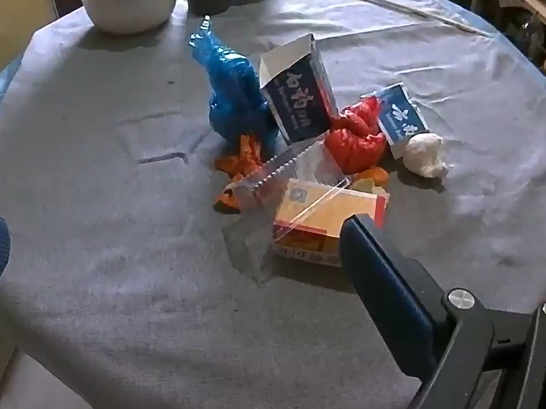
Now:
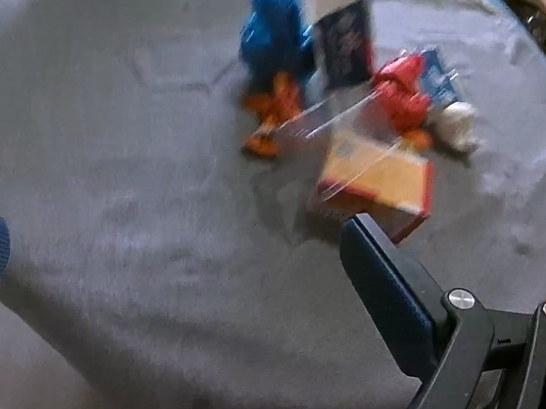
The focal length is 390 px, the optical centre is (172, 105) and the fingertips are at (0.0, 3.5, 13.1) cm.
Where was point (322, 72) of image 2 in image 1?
[282, 128]
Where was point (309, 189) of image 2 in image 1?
[271, 233]
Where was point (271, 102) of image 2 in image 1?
[238, 162]
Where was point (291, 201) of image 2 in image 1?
[258, 245]
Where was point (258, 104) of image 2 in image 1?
[227, 165]
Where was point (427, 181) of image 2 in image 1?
[378, 214]
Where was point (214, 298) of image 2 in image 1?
[188, 331]
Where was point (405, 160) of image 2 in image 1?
[357, 197]
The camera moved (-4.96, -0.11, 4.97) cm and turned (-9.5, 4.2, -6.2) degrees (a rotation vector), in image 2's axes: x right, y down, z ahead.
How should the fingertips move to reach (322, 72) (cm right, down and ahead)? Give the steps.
Match in image 1: (282, 128)
Lens distortion: too large to triangulate
Depth by eye ~ 31.2 cm
Right of the camera ~ 12.8 cm
Down from the camera ~ -2.8 cm
Offset = (right, down, depth) - fingertips = (12.8, -2.8, 31.2) - (0.0, 3.5, 13.1) = (12.8, -6.3, 18.1) cm
Would the fingertips close on that exact spot? no
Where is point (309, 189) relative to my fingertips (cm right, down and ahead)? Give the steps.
Match in image 1: (271, 233)
Lens distortion: small
Corrected for the turn = (271, 233) rotated by (9.5, -4.2, 6.2) degrees = (228, 171)
Parallax in x = 228 - 309 = -81 px
Pixels from centre = 228 - 172 = 56 px
Depth = (focal length * move right - pixels from centre * move ahead) / parallax = (390 * (-4.96) - 56 * 4.97) / (-81) = (-1934.4 - 278.32) / (-81) = -2212.72 / (-81) = 27.3 cm
Right of the camera ~ 10.2 cm
Down from the camera ~ 6.3 cm
Offset = (right, down, depth) - fingertips = (10.2, 6.3, 27.3) - (0.0, 3.5, 13.1) = (10.2, 2.8, 14.2) cm
Would the fingertips close on that exact spot? no
